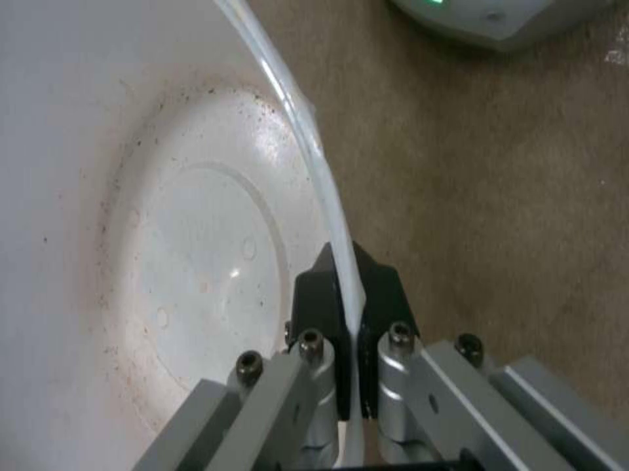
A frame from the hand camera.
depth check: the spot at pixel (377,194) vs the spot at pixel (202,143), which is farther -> the spot at pixel (377,194)
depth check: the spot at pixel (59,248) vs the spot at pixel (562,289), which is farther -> the spot at pixel (562,289)
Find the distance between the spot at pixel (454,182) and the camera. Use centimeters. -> 68.4 cm
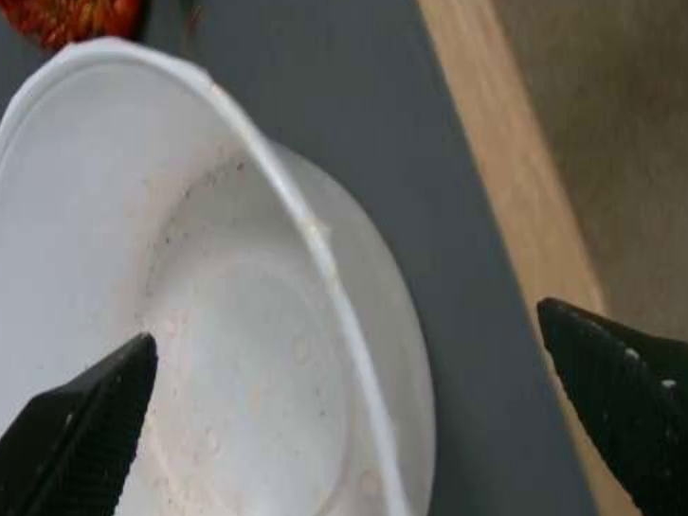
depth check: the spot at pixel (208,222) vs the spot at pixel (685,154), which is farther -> the spot at pixel (685,154)
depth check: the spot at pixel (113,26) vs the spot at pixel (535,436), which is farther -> the spot at pixel (113,26)
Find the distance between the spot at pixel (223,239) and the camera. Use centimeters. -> 24.2 cm
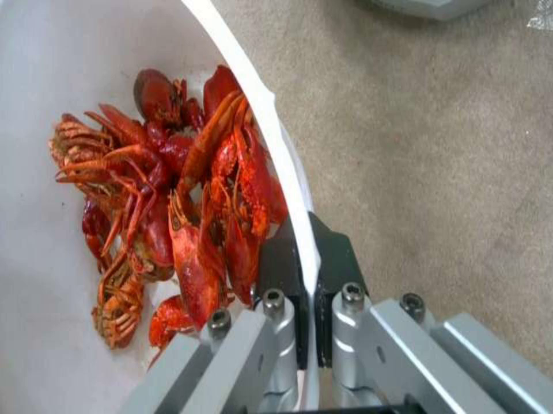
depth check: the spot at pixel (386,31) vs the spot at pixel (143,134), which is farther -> the spot at pixel (386,31)
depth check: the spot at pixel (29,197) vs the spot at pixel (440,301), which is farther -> the spot at pixel (440,301)
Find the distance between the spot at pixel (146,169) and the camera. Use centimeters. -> 18.3 cm
